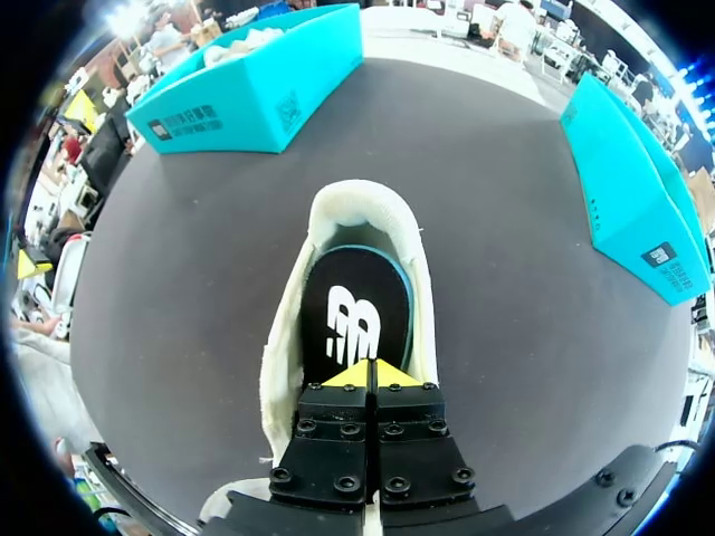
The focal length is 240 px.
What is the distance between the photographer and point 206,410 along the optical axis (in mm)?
165

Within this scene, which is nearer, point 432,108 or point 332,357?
point 332,357

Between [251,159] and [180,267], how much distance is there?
6.42 inches

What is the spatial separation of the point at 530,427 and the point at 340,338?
207mm

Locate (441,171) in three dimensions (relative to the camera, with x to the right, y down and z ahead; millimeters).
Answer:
(75, -112, 231)

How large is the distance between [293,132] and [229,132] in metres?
0.086

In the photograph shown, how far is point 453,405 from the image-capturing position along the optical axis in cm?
16.6

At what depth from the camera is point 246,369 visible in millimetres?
179

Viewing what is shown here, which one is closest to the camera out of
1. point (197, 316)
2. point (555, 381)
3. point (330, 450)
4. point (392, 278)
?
point (330, 450)

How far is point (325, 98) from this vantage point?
277mm

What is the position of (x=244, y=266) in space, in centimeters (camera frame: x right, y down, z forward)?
(-12.7, -0.8, 20.7)

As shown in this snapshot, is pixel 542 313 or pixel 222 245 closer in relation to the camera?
pixel 542 313

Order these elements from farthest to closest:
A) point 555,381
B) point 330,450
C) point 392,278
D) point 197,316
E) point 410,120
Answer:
point 410,120 → point 197,316 → point 555,381 → point 392,278 → point 330,450

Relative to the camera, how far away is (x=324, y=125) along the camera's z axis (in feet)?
0.851

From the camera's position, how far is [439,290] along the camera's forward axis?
194 mm

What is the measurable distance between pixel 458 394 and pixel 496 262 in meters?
0.124

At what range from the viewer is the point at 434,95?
0.913ft

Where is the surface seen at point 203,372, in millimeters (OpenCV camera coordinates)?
(-171, 99, 177)

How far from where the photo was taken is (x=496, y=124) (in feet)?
0.847

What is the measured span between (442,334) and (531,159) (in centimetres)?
26.6

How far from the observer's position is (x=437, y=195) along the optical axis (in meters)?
0.221

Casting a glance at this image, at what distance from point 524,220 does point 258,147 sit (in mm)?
327

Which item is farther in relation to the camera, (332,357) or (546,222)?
(546,222)
